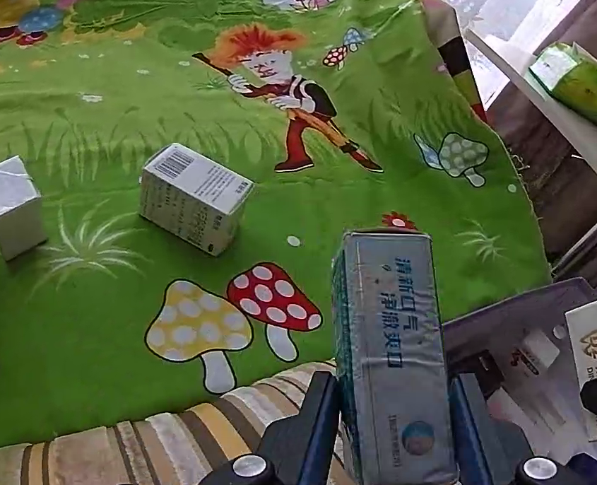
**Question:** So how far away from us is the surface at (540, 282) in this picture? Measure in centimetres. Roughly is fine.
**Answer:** Approx. 40 centimetres.

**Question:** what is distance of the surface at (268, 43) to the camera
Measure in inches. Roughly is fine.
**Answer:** Approx. 20 inches.

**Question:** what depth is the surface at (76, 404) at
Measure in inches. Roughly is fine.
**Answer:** Approx. 8 inches.

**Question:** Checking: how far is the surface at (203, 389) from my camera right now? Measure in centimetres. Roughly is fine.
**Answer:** Approx. 23 centimetres.

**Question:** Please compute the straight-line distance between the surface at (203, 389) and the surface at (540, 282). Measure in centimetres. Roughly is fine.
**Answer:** Approx. 35 centimetres.

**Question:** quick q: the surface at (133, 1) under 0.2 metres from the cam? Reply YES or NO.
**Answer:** NO.

